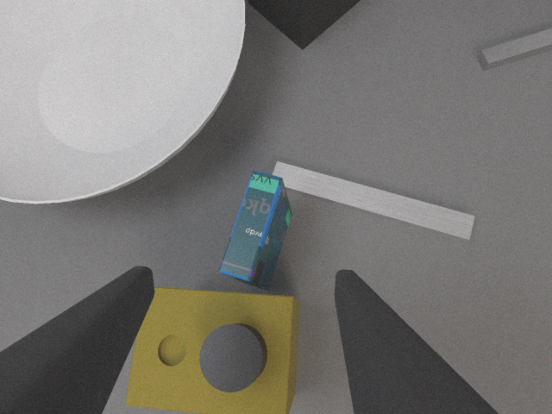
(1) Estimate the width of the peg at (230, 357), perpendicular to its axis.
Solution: 24 mm
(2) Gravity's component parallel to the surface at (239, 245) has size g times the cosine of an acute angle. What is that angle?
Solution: 90°
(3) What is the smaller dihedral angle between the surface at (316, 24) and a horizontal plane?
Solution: 90°
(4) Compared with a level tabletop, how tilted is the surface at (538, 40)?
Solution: 0°
